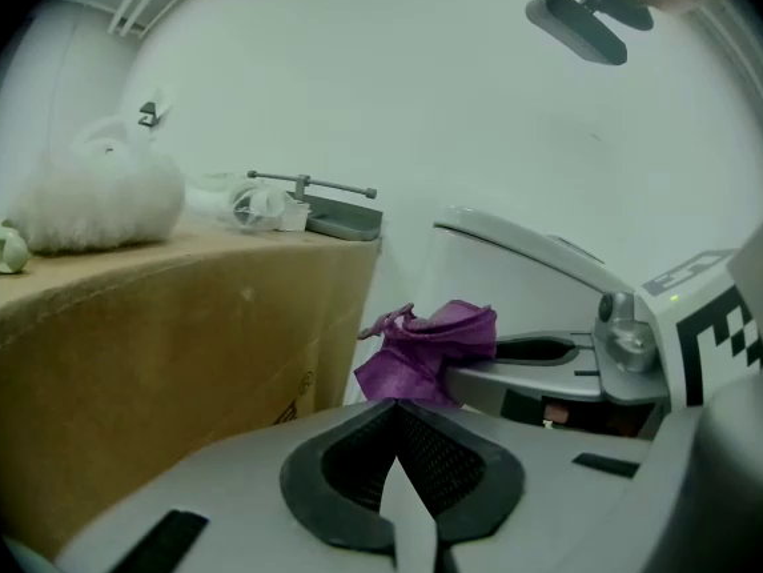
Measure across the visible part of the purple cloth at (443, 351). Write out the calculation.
Actual span: about 7.5 cm
Endpoints: (383, 347), (494, 355)
Span in the image = sqrt((494 - 383)^2 + (355 - 347)^2) = 111 px
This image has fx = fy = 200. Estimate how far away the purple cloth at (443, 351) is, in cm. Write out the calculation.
Depth = focal length * actual span / span in the image = 200 * 7.5 / 111 = 13.5 cm
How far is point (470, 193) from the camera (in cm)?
35.8
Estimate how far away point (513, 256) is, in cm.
17.9
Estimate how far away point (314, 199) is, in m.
0.410
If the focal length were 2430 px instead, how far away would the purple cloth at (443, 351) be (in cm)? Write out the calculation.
Depth = focal length * actual span / span in the image = 2430 * 7.5 / 111 = 164.2 cm
